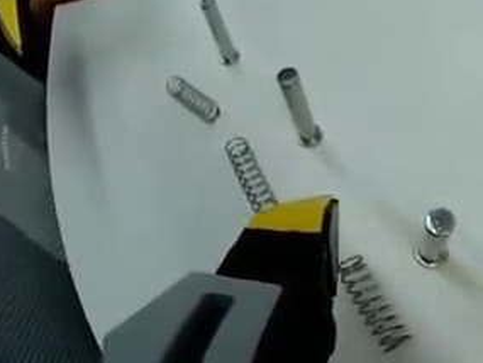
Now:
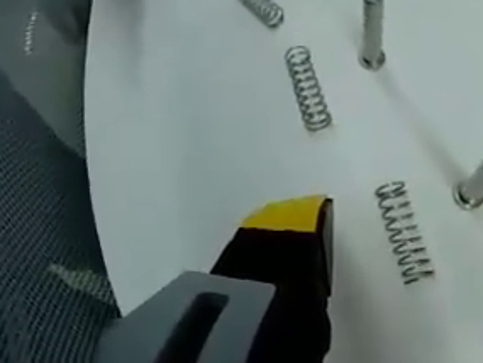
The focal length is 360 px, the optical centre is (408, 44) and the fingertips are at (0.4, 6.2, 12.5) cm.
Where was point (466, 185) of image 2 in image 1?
[423, 247]
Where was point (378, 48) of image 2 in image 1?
[312, 124]
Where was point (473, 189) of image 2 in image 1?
[430, 249]
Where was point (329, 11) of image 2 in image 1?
[262, 94]
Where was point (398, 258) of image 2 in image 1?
[372, 328]
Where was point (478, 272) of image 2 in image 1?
[454, 324]
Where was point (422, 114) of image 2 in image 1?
[367, 183]
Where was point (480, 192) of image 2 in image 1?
[439, 250]
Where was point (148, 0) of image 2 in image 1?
[96, 111]
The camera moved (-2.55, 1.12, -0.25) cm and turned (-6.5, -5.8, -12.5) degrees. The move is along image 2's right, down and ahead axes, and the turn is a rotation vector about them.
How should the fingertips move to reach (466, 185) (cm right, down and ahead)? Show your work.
Same point in image 1: (423, 247)
Lens distortion: too large to triangulate
Depth ≈ 16.2 cm
Right of the camera ≈ 2.8 cm
Down from the camera ≈ 6.8 cm
Offset = (right, down, depth) - fingertips = (2.8, 6.8, 16.2) - (0.4, 6.2, 12.5) = (2.4, 0.6, 3.7) cm
Between the fingers? no
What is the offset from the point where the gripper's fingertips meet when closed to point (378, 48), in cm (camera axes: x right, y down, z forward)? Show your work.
Same point in image 1: (312, 124)
Lens distortion: too large to triangulate
Depth ≈ 21.4 cm
Right of the camera = (x - centre x) * depth / focal length = (378 - 408) * 21.4 / 360 = -1.8 cm
Down from the camera = (y - centre y) * depth / focal length = (48 - 44) * 21.4 / 360 = 0.2 cm
Offset = (right, down, depth) - fingertips = (-1.8, 0.2, 21.4) - (0.4, 6.2, 12.5) = (-2.2, -6.0, 8.9) cm
Between the fingers? no
